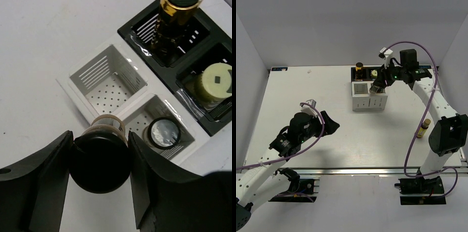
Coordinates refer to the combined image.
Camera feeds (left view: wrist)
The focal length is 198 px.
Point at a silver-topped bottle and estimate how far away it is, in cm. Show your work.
Pixel: (164, 133)
Edge pixels: (154, 119), (173, 147)
Size in pixels = sqrt((173 - 154)^2 + (147 - 119)^2) = 34 px
True size: about 4.1 cm
Distance from the camera = focal length * true size / size in pixels = 198 * 4.1 / 34 = 23.9 cm
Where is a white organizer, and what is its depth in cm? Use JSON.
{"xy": [80, 70], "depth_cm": 27.2}
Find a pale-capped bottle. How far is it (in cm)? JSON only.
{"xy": [217, 81], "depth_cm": 24.6}
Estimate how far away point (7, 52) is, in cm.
42.7
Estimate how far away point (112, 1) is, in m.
0.422
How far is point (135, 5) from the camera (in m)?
0.416
